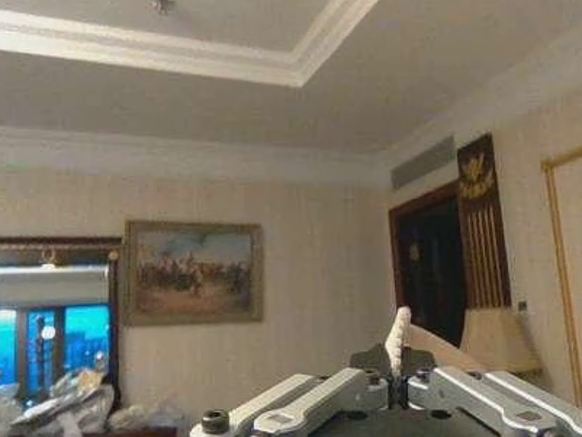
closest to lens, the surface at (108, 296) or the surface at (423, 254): surface at (108, 296)
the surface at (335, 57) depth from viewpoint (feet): 8.8
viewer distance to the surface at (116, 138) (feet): 11.8
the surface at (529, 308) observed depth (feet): 9.0
